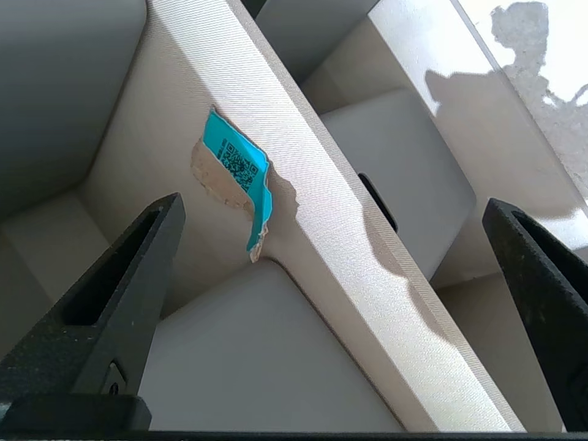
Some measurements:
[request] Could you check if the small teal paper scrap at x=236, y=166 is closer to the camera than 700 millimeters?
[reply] yes
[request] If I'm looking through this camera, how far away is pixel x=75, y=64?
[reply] 316 millimeters
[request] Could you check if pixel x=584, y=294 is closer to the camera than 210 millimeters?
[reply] yes
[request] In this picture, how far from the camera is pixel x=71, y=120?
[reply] 384 millimeters
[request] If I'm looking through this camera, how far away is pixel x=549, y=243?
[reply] 105 millimeters
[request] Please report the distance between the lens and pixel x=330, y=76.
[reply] 706 millimeters
